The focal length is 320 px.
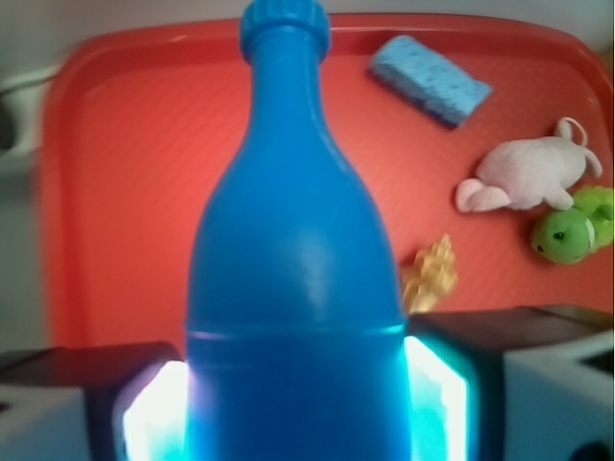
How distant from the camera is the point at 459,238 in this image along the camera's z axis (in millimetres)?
188

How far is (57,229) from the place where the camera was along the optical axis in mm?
164

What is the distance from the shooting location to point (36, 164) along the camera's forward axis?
0.548ft

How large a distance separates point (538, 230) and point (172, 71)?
231 mm

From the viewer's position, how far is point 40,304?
172 millimetres

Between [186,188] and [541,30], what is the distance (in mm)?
244

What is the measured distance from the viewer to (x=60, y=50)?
0.165 m

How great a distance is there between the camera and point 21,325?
17.1 cm

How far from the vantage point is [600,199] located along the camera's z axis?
16.4cm

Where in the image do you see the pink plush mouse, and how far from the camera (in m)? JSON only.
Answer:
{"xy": [528, 173], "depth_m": 0.159}

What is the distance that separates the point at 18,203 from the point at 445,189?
25.0cm

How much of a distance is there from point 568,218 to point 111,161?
0.256m

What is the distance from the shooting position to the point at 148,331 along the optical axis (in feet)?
0.572

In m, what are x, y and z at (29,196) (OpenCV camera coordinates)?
(-0.151, -0.022, 0.171)

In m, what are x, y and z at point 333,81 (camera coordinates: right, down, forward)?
(0.024, -0.090, 0.182)

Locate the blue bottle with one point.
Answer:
(293, 279)
